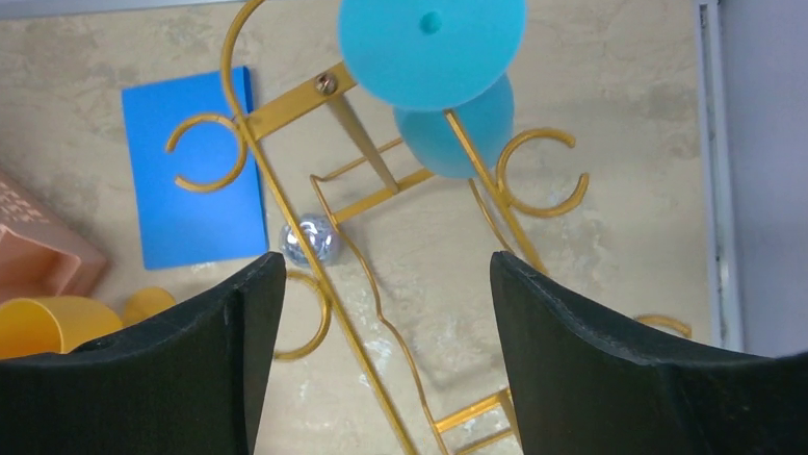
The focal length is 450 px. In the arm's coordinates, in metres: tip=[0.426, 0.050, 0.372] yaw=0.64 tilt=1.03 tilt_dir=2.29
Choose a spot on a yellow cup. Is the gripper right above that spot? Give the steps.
Yellow cup: pixel (35, 325)
Spot straight below the gripper: (437, 267)
Offset right in the image: about -0.370 m
Offset up in the image: about -0.053 m
Image right, in the arm's axes = (cos(yaw), sin(yaw)) = (cos(0.64), sin(0.64)) = (0.802, 0.597)
Image up, in the arm's axes = (-sin(yaw), cos(yaw)) = (-0.597, 0.802)
Move = offset right * image right + offset up * image up = -0.370 * (0.802, 0.597) + (-0.053) * (-0.597, 0.802) = (-0.265, -0.263) m
New position = tip + move = (0.426, 0.050) + (-0.265, -0.263) = (0.161, -0.213) m
Length of the move = sqrt((-0.265)^2 + (-0.263)^2) = 0.373 m
Lined up (within 0.02 m)? 0.373 >= 0.02, so no
